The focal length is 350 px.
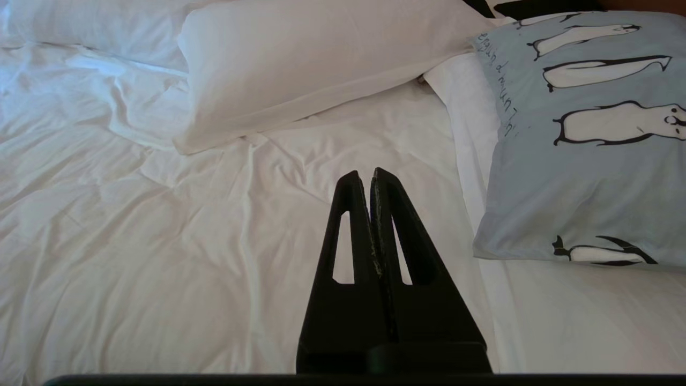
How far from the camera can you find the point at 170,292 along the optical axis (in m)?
0.440

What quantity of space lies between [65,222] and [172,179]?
163mm

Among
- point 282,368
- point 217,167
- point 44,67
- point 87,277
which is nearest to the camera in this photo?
point 282,368

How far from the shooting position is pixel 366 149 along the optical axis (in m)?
0.670

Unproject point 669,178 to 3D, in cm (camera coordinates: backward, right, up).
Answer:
(-30.7, 29.2, 1.4)

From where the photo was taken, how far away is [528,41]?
55.2 cm

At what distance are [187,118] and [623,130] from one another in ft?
2.151

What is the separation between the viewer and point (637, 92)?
0.362 metres

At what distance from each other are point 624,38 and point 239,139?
24.49 inches

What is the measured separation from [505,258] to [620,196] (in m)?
0.119

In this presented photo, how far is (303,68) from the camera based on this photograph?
68.9cm

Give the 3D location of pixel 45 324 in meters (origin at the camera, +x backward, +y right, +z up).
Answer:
(-0.416, -0.361, -0.158)

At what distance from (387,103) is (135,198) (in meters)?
0.537

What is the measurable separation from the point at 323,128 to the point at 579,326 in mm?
532

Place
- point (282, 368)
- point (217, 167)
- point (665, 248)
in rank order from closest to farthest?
point (665, 248), point (282, 368), point (217, 167)

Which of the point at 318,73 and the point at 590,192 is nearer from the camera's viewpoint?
the point at 590,192

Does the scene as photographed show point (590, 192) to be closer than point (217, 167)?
Yes

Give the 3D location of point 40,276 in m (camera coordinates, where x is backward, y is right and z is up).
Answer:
(-0.456, -0.403, -0.110)

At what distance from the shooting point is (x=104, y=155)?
0.651 m

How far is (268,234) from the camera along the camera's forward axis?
51.2 cm

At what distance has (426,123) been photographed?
73.9 cm

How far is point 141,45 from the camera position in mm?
896

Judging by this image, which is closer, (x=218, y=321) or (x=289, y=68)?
(x=218, y=321)
